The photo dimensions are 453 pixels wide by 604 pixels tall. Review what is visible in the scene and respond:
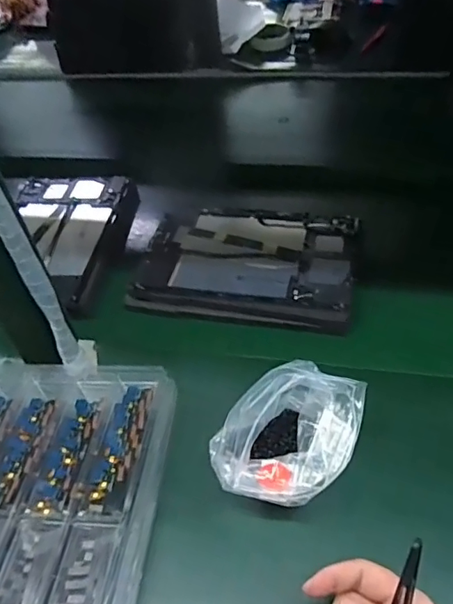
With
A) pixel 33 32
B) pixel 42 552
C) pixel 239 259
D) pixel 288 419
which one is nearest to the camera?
pixel 42 552

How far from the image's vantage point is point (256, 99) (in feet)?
3.293

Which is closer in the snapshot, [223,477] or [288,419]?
[223,477]

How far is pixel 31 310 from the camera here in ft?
1.488

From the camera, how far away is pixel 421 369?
47.5cm

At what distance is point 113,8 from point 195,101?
0.705ft

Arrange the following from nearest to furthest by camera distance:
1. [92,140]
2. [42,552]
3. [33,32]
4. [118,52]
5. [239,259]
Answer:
[42,552] → [239,259] → [118,52] → [92,140] → [33,32]

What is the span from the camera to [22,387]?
0.489 metres

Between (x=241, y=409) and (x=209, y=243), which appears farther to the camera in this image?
(x=209, y=243)

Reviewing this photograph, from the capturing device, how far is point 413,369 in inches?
18.74

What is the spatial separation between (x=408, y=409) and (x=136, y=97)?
845 millimetres

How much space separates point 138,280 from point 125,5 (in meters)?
0.624

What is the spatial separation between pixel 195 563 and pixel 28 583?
117mm

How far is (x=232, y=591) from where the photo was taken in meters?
0.378

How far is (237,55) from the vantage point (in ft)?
3.236

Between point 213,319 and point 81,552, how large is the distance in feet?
0.849

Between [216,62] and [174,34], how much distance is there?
0.090 metres

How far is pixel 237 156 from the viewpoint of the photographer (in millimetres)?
1012

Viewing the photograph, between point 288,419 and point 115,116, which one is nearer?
point 288,419

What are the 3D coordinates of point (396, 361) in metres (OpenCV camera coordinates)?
(0.161, 0.056, 0.484)

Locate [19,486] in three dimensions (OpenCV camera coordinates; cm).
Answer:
(-16.3, 14.5, 41.4)

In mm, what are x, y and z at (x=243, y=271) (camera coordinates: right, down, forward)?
(19, -34, 567)

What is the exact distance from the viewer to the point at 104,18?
95.6cm
